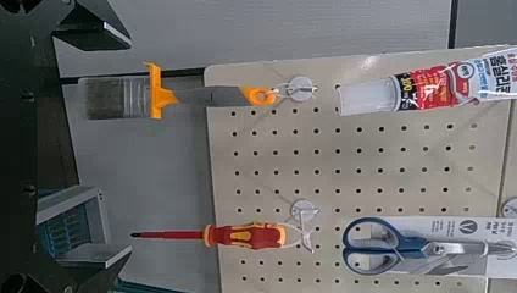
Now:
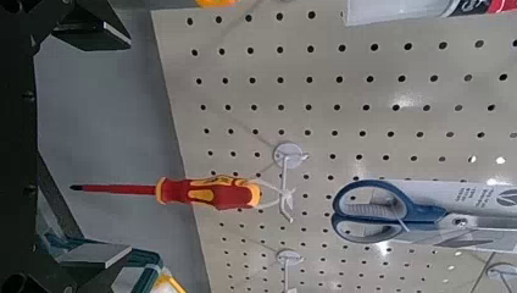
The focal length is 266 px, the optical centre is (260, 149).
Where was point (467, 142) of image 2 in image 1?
[437, 195]
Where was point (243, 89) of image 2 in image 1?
[268, 159]
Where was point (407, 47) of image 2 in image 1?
[381, 129]
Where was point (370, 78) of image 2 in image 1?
[359, 150]
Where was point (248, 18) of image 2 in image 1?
[273, 112]
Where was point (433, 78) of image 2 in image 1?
[402, 149]
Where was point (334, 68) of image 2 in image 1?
[333, 144]
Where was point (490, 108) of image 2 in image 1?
[446, 169]
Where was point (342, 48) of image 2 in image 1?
[337, 130]
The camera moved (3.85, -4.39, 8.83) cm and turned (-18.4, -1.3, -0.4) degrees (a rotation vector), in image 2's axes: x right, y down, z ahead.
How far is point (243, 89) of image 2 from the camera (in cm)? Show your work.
In image 1: (268, 159)
Lens distortion: small
With the camera's turn undone = (268, 159) rotated by (18.4, 1.3, 0.4) degrees = (275, 72)
Shift in x = 275 - 243 = 32 px
Pixels from centre = 275 - 260 = 15 px
Depth = (focal length * move right - pixels from centre * move ahead) / shift = (266 * 3.85 - 15 * 8.83) / 32 = (1024.1 - 132.45) / 32 = 891.65 / 32 = 27.9 cm
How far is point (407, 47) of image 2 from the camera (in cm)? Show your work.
In image 1: (381, 129)
Lens distortion: small
With the camera's turn undone = (381, 129) rotated by (18.4, 1.3, 0.4) degrees = (399, 38)
Shift in y = 38 - 47 = -9 px, too small to triangulate
Estimated depth: about 23.9 cm
